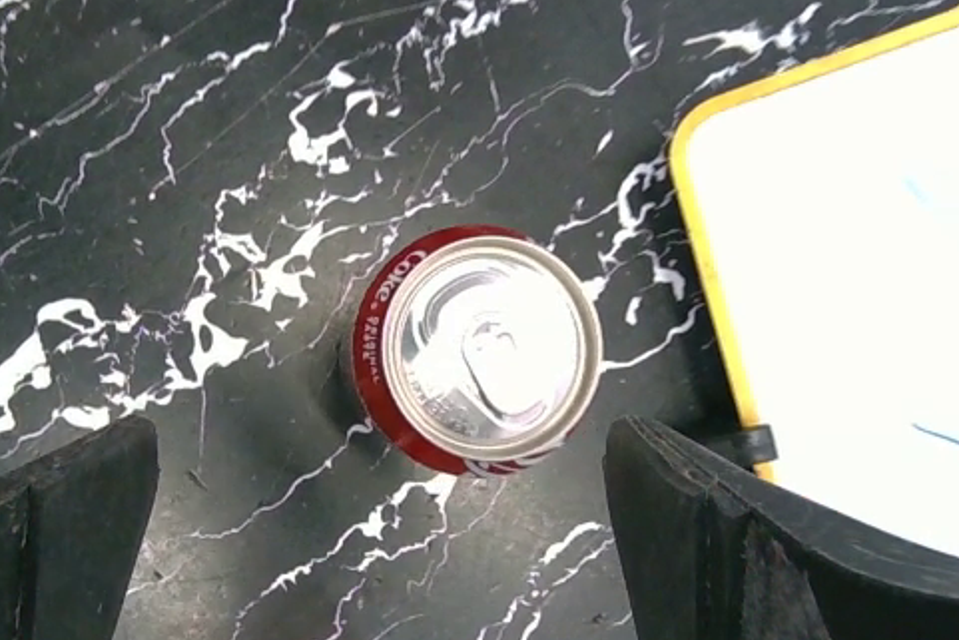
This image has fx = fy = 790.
Quick check: width of the red can at (473, 345)? Give it in mm.
61mm
What's the 3D distance the whiteboard at (872, 190) to the red can at (473, 345)? Give it in mm.
170mm
